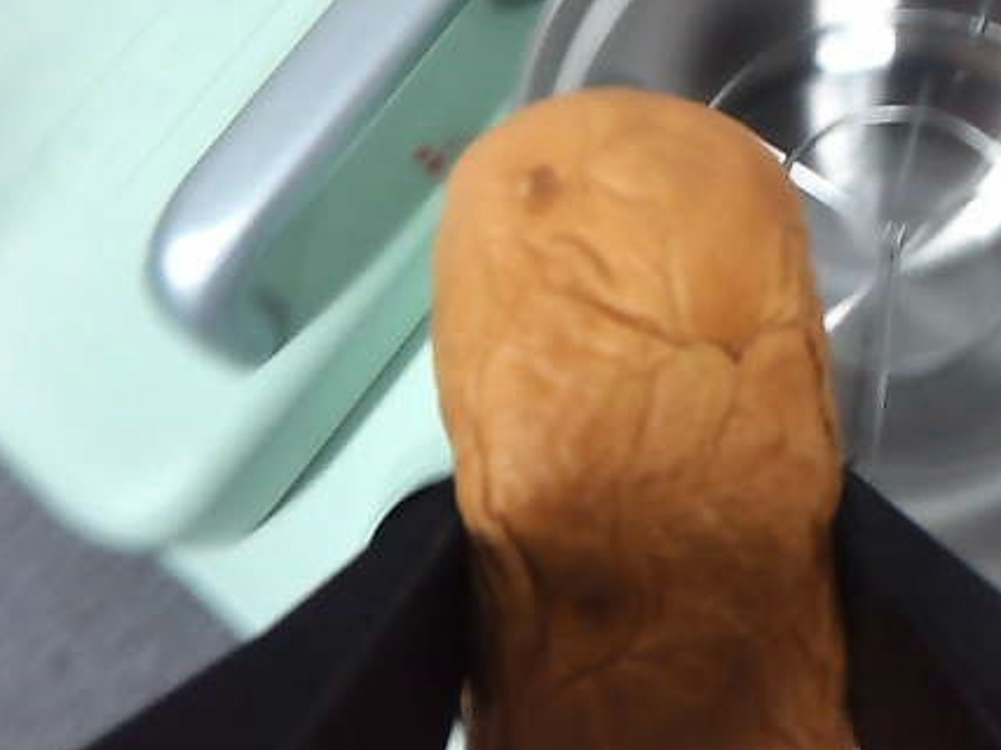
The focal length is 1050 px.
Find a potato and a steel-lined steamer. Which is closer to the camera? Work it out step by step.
Potato: pixel (643, 423), depth ~ 10.5 cm
Steel-lined steamer: pixel (981, 165), depth ~ 24.6 cm
Compare the depths: 10.5 < 24.6
Closer to the camera: potato
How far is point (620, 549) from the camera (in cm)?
10.3
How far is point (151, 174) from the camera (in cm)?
26.4
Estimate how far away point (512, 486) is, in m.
0.10
